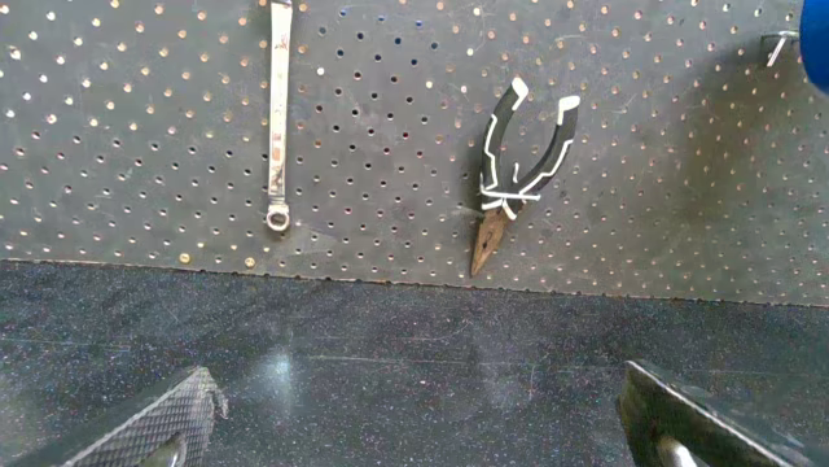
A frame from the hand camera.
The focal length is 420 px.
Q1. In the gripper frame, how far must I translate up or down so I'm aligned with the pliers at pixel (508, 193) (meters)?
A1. down: 0.035

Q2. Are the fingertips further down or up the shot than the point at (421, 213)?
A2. down

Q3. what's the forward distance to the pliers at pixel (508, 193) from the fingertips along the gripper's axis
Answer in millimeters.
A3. 219

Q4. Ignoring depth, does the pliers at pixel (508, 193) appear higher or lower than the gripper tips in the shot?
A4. higher

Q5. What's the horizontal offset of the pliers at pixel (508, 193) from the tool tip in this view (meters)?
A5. right: 0.060

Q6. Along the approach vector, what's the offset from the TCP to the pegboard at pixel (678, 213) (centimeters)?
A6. 28.0

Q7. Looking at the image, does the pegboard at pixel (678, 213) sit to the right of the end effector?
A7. yes

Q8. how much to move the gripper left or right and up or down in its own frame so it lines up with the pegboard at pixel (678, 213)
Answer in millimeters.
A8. right: 221, down: 73

